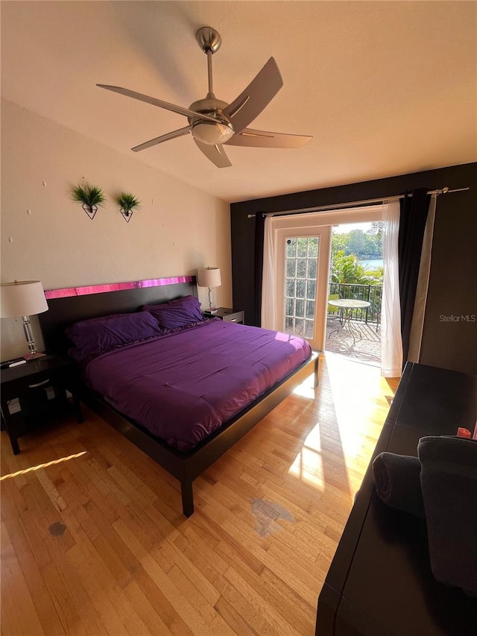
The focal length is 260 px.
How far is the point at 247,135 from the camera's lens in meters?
1.56

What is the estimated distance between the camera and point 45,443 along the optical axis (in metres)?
2.10

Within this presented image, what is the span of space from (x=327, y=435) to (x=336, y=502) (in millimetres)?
609

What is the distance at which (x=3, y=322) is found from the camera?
2254mm

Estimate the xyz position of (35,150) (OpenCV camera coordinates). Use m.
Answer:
(-1.81, -1.49, 2.29)

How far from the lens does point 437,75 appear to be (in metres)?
1.50

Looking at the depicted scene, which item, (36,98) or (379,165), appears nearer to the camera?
(36,98)

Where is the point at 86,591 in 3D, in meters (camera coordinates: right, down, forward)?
(-0.69, 1.24, 1.17)

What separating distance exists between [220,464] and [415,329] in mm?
2607

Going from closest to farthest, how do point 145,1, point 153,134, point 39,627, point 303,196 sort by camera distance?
point 39,627 < point 145,1 < point 153,134 < point 303,196

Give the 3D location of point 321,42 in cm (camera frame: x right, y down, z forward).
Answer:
(45, -148, 138)

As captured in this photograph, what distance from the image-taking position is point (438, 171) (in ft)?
8.61

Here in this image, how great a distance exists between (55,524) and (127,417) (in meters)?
0.64

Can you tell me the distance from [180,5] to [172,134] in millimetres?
535

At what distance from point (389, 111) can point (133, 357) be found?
2725 mm

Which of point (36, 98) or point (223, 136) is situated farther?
point (36, 98)

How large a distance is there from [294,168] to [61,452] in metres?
3.44

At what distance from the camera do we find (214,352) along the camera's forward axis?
2348 millimetres

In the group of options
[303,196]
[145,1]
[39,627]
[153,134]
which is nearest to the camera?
[39,627]

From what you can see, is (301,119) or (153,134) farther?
(153,134)

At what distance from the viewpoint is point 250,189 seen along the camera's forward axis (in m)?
3.58

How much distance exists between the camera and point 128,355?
231 centimetres

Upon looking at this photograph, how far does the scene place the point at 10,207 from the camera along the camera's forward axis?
2203 millimetres
